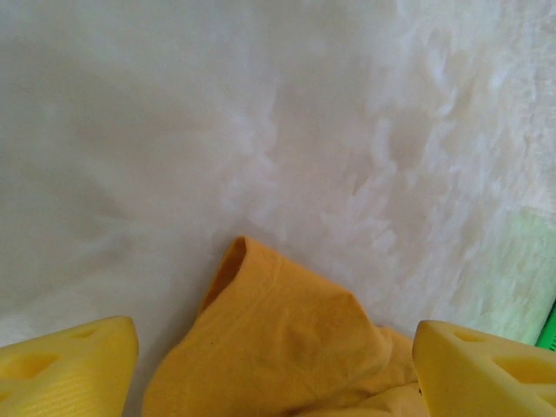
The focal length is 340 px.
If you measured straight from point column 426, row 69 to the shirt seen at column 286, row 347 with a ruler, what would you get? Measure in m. 0.162
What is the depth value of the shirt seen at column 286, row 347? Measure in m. 0.168
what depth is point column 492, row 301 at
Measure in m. 0.359
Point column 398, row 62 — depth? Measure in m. 0.166
